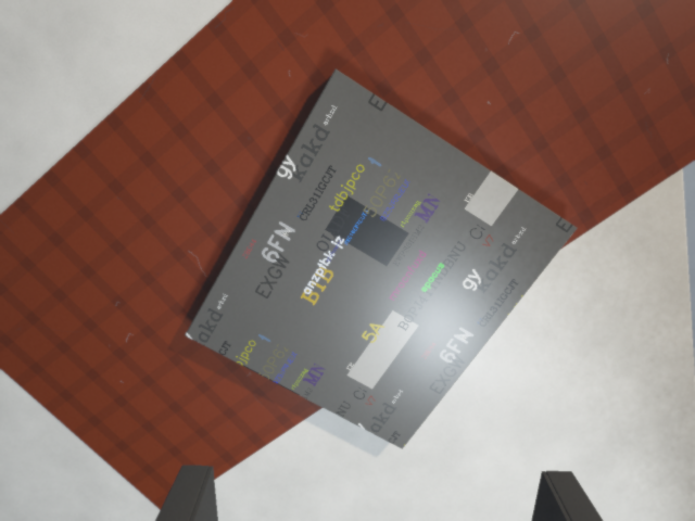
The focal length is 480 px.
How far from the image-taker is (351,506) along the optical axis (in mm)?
443

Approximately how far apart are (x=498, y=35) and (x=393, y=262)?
167 mm

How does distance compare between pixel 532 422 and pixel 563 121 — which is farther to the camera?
pixel 532 422

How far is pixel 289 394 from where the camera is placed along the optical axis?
0.404 metres

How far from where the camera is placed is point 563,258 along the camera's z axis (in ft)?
1.203

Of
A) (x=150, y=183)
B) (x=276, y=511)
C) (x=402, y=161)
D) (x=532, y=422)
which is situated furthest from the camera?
(x=276, y=511)

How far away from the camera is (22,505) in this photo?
44.4cm

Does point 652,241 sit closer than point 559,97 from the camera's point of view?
No

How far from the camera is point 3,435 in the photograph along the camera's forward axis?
42.0 cm

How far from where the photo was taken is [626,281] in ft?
1.222

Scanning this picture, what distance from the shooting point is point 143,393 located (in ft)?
1.327

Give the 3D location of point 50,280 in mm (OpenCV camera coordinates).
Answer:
(-231, 16, 373)

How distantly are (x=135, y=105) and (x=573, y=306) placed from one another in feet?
1.179

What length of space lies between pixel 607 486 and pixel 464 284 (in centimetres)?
25.5

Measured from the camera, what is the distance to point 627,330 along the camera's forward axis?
0.385m

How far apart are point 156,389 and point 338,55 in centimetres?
30.1

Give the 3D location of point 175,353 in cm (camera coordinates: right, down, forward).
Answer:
(-14.1, 7.6, 39.2)
